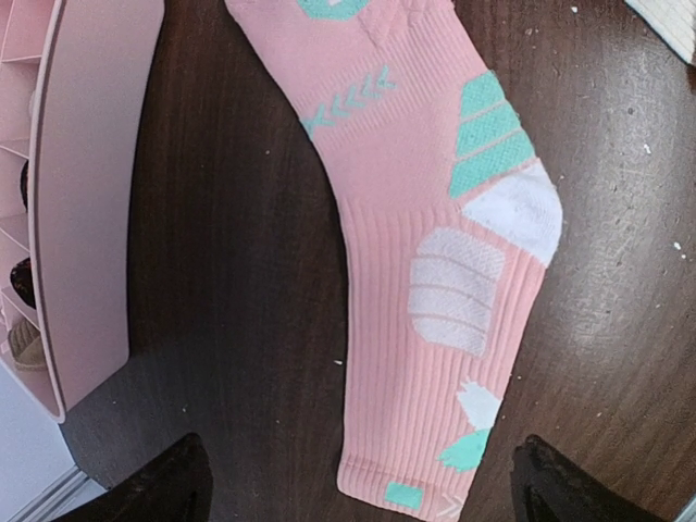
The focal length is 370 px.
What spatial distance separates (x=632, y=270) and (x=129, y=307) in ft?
1.064

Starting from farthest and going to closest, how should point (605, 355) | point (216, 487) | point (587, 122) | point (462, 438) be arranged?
point (216, 487)
point (462, 438)
point (605, 355)
point (587, 122)

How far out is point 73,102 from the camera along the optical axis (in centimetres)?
13.3

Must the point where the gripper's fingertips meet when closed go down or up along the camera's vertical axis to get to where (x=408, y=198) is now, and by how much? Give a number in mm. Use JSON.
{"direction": "up", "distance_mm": 85}

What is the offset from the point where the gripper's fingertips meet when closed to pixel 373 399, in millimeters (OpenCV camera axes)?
(8, 18, 102)

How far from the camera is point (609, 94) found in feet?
0.411

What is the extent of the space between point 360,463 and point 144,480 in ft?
0.555

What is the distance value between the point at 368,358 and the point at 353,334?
15mm

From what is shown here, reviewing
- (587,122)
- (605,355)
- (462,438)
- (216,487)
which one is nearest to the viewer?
(587,122)

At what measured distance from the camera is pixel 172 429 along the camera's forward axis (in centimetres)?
27.2

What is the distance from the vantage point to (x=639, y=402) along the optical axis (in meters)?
0.158

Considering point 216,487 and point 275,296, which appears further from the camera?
point 216,487

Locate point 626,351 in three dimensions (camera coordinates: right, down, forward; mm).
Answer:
(142, 42, 154)

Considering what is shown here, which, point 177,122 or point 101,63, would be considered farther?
point 177,122

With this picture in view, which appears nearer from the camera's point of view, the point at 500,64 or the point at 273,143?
the point at 500,64

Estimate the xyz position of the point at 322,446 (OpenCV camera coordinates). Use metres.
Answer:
(-0.024, 0.117, 0.225)

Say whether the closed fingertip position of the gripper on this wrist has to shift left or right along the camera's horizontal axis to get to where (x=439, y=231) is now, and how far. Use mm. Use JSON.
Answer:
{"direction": "right", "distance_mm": 34}

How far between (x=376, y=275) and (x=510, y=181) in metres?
0.074

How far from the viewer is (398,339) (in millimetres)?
179

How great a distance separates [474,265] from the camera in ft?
0.495

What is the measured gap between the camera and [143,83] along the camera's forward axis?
0.175m

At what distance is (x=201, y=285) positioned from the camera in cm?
21.4

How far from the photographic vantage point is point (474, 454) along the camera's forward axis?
18.5 centimetres

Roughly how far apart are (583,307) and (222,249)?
0.647 feet

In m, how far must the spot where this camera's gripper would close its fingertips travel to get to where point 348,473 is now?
0.139

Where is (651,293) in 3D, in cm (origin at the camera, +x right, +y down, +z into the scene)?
(14.8, 1.1, 14.3)

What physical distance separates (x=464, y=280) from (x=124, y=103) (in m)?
0.210
